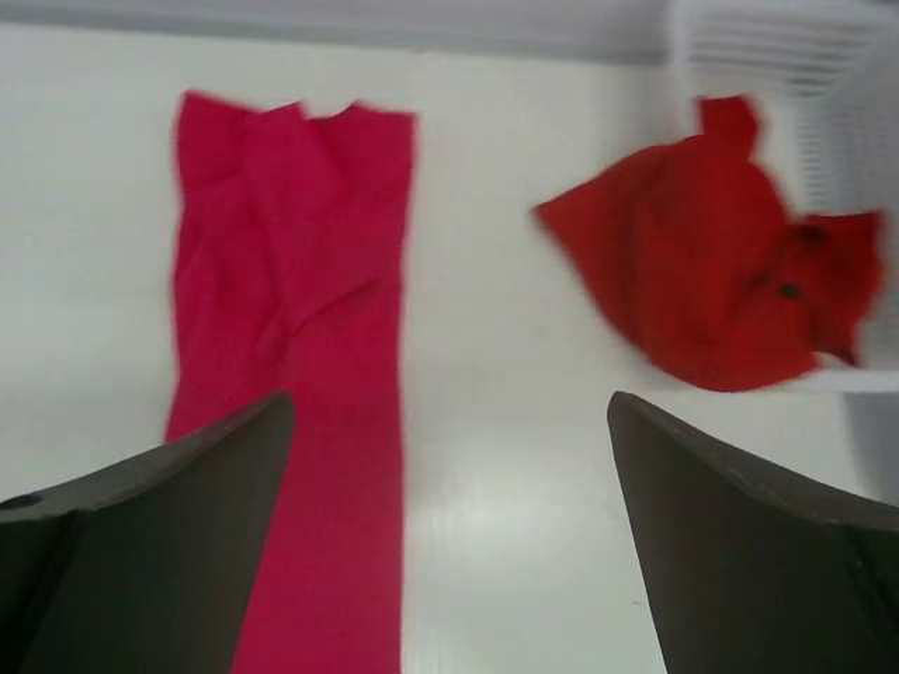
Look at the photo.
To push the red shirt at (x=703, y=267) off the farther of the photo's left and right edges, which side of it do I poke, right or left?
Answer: right
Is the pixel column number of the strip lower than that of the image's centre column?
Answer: yes
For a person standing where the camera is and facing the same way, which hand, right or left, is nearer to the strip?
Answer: left
